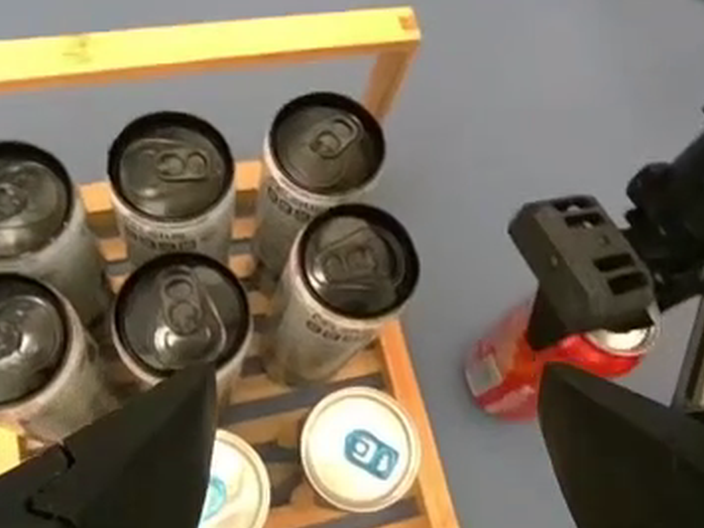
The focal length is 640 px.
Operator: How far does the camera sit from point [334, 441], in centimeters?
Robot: 25.3 cm
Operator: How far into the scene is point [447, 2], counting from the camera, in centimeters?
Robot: 55.4 cm
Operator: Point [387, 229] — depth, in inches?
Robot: 11.1 in
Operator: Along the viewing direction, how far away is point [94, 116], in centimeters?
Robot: 43.3 cm
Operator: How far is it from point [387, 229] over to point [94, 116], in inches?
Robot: 10.2 in
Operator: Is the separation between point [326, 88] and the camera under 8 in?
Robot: No
